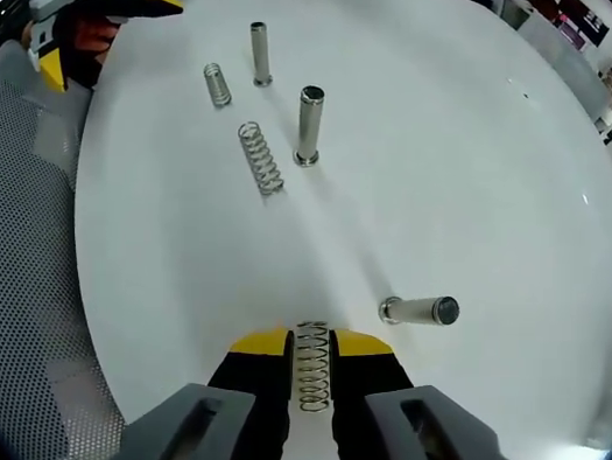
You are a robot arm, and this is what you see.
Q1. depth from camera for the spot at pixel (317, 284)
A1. The range from the camera to the spot at pixel (317, 284) is 0.138 m.

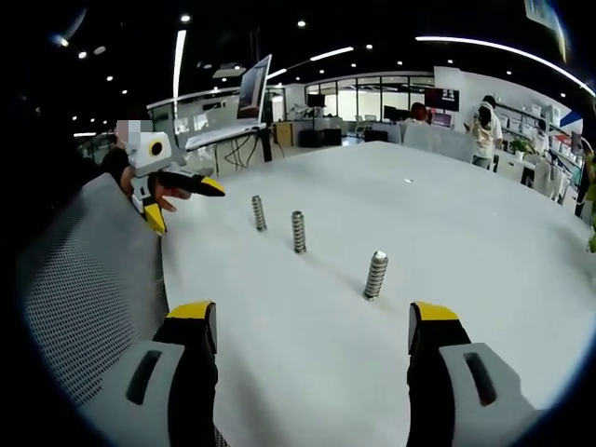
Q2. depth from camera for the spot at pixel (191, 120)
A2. The range from the camera to the spot at pixel (191, 120) is 4.279 m.

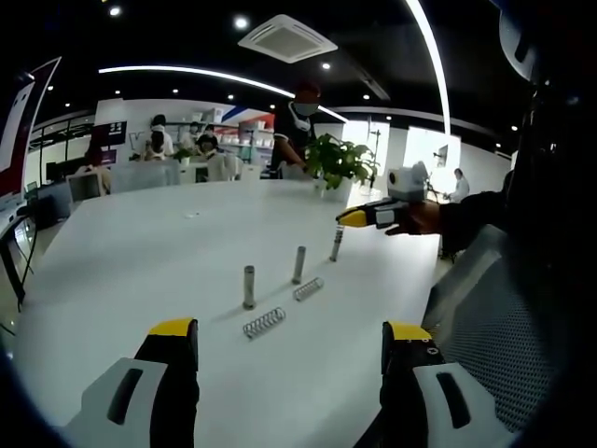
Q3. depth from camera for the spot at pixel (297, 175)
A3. The range from the camera to the spot at pixel (297, 175) is 1.605 m.

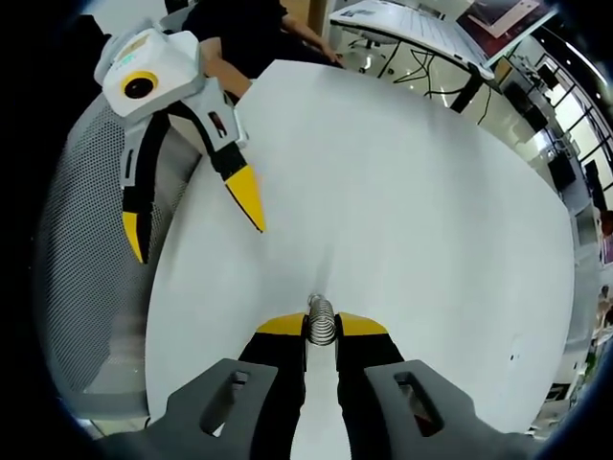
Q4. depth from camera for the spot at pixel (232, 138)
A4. The range from the camera to the spot at pixel (232, 138) is 0.130 m.

